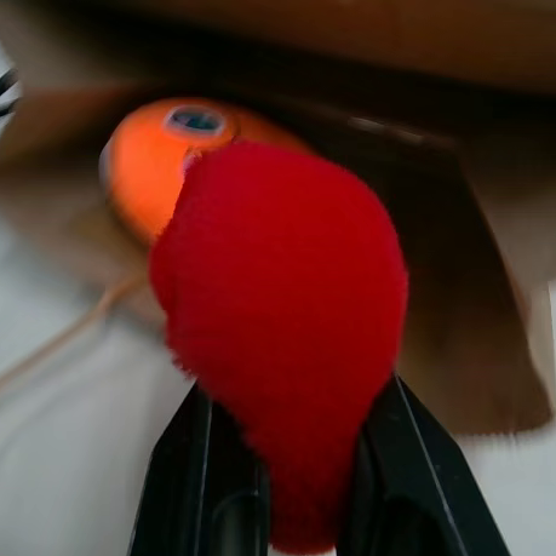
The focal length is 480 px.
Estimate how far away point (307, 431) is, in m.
0.06
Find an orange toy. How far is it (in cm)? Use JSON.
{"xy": [145, 156], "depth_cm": 16.8}
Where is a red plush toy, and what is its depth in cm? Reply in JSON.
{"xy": [278, 271], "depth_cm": 6.1}
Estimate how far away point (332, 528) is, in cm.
6.5
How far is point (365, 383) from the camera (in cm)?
6.3
